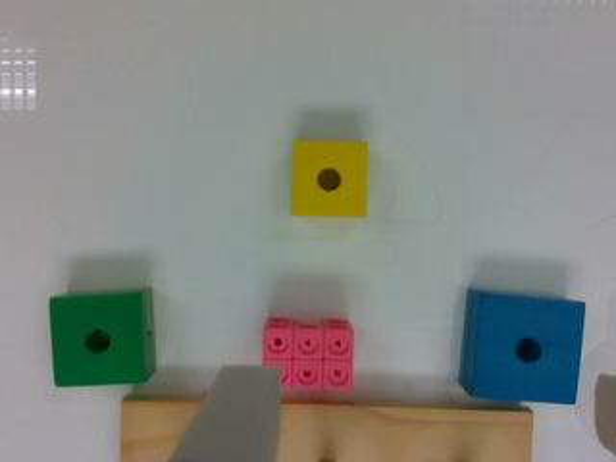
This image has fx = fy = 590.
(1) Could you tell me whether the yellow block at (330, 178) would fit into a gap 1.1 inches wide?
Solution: nope
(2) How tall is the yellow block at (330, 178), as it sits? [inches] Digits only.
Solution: 1.1
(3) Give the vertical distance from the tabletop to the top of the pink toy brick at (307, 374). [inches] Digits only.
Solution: 1.4
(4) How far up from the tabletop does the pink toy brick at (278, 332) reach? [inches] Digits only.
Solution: 1.4
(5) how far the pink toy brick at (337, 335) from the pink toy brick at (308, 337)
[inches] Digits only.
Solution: 0.7
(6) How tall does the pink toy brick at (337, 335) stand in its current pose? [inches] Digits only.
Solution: 1.4
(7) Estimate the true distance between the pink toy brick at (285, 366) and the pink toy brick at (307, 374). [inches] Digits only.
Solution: 0.6
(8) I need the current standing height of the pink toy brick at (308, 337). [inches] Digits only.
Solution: 1.4
